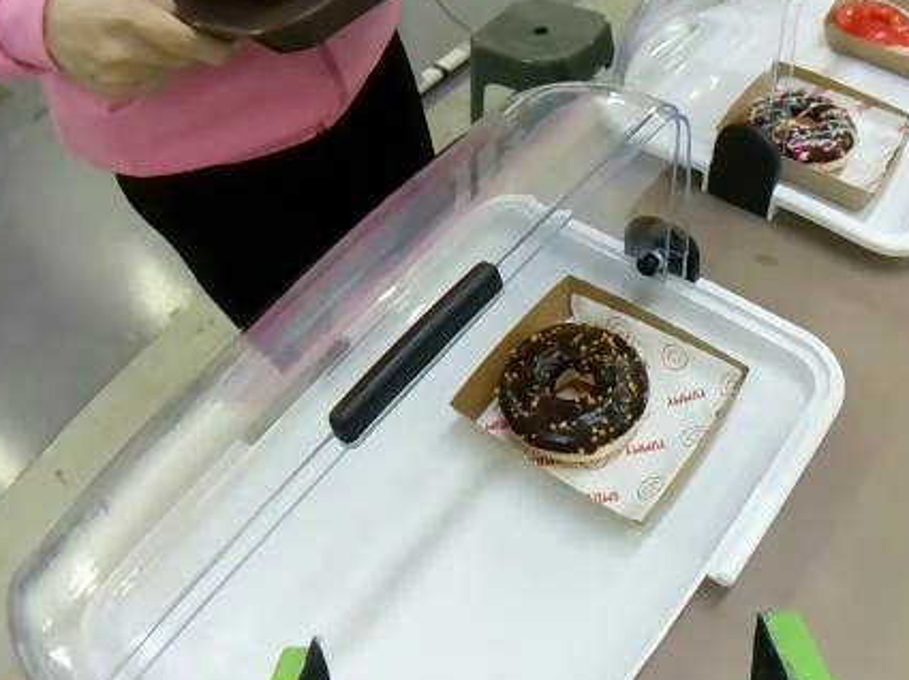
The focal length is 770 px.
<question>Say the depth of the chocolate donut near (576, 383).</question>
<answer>Approximately 48.2 cm.</answer>
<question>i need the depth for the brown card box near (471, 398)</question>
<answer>Looks like 48.3 cm.</answer>
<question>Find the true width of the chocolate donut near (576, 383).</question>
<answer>About 9.0 cm, judging by the image.</answer>
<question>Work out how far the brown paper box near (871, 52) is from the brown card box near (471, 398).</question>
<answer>It comes to 54.6 cm.</answer>
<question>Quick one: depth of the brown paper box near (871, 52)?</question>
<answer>65.9 cm.</answer>
